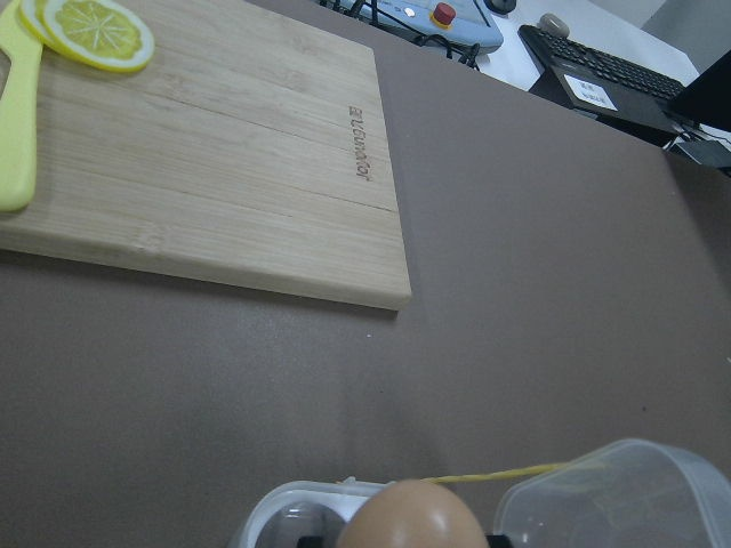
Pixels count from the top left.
What's the z-distance of the spot at (x=540, y=123) from the camera? Answer: approximately 52.7 cm
What's the z-distance of the spot at (x=300, y=514) from the camera? Answer: approximately 20.3 cm
What's the z-distance of the spot at (x=401, y=201) from the camera? Answer: approximately 37.0 cm
What's the z-distance of the spot at (x=137, y=352) from the camera? Answer: approximately 23.6 cm
What's the z-distance of the spot at (x=648, y=347) from the camera? Answer: approximately 40.5 cm
